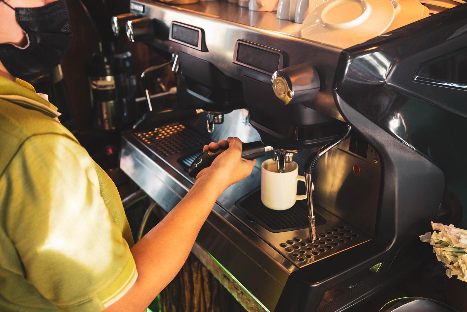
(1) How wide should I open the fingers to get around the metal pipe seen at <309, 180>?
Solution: 10 millimeters
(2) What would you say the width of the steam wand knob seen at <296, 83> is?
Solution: 53 millimeters
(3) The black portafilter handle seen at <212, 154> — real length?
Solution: 150 millimeters
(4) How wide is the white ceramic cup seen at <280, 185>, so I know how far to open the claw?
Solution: 81 millimeters
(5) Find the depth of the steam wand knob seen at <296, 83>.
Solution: 874 millimeters
